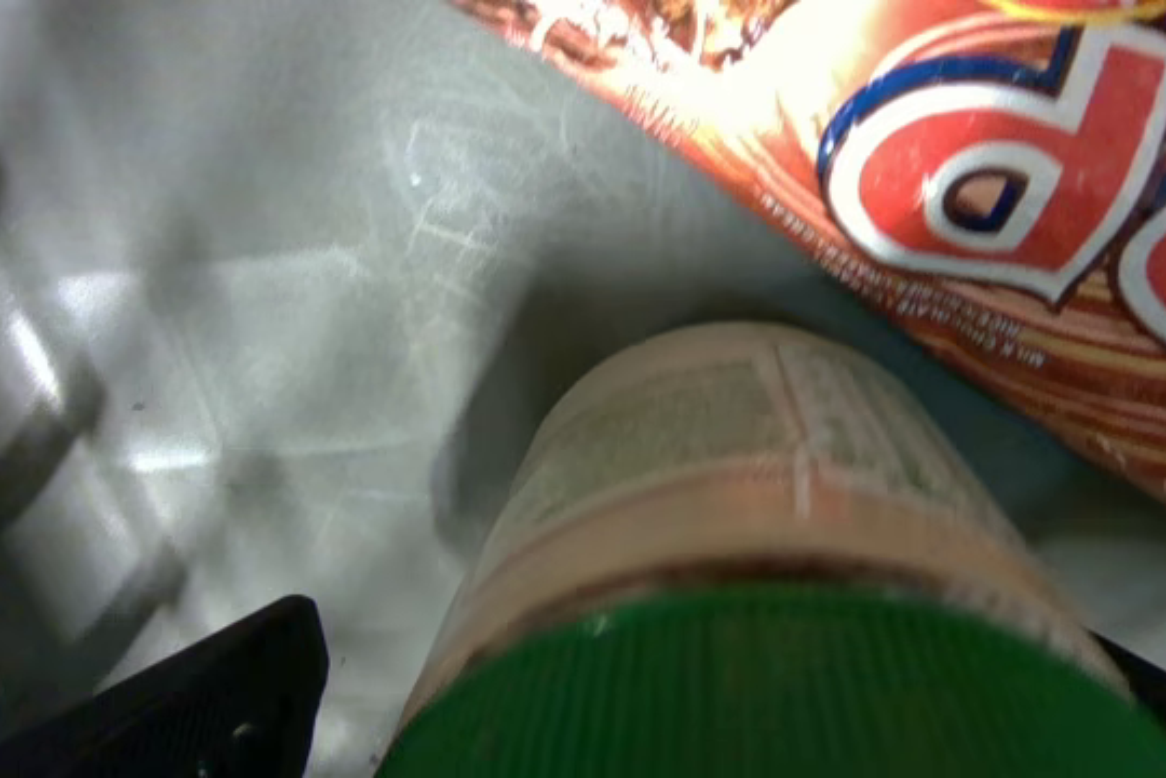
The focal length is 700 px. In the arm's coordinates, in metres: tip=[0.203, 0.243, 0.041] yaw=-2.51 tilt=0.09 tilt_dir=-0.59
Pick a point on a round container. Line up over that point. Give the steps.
Round container: pixel (754, 537)
Where the gripper would land: (649, 535)
Gap right in the picture ≈ 0.010 m
Gap up in the picture ≈ 0.034 m
Picture right, in the arm's axes = (cos(yaw), sin(yaw)) = (cos(-2.51), sin(-2.51)) = (-0.807, -0.590)
Picture up, in the arm's axes = (-sin(yaw), cos(yaw)) = (0.590, -0.807)
Move = gap right × picture right + gap up × picture up = 0.010 × (-0.807, -0.590) + 0.034 × (0.590, -0.807) = (0.012, -0.033) m
New position = tip + move = (0.203, 0.243) + (0.012, -0.033) = (0.215, 0.210) m
Distance to move = √(0.012² + (-0.033)²) = 0.035 m
Lined up to begin with (within 0.02 m)? 0.035 ≥ 0.02, so no
